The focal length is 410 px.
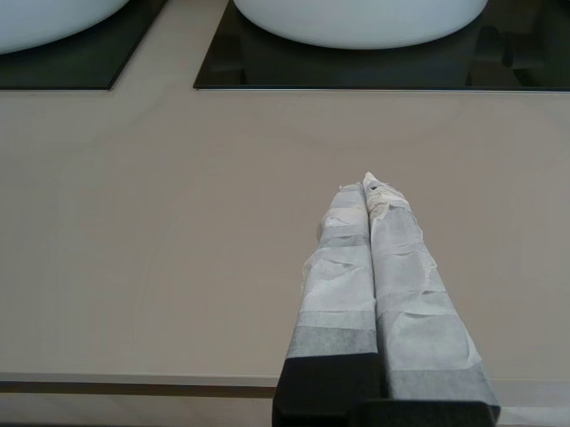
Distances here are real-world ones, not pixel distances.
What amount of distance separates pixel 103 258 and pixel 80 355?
0.066 meters

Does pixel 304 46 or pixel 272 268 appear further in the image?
pixel 304 46

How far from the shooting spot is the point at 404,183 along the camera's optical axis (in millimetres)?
298

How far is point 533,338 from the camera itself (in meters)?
0.216

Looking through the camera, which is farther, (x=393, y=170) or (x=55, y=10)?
(x=55, y=10)

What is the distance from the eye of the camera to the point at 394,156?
1.038 ft

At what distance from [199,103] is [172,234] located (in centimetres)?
14.6

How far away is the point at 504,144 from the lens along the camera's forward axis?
1.020 feet

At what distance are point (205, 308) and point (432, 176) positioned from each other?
0.608ft

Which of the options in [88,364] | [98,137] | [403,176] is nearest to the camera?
[88,364]

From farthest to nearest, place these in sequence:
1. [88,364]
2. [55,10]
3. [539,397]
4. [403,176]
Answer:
[55,10] > [403,176] > [88,364] > [539,397]

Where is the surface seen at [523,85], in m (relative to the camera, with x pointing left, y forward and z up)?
(-0.219, 0.352, 0.118)

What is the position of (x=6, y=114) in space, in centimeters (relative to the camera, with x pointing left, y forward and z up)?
(25.2, 40.4, 9.1)

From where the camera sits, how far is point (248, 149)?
339mm

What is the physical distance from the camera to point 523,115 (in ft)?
1.081

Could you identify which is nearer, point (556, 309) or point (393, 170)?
point (556, 309)

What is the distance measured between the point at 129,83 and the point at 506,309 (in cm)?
38.3

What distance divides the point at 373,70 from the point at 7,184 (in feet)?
1.059

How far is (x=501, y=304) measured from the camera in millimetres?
231

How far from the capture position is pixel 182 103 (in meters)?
0.387

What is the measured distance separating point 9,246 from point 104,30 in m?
0.290

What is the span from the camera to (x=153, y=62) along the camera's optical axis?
0.436 m

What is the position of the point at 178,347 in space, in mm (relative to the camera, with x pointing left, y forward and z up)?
(60, 242, -77)
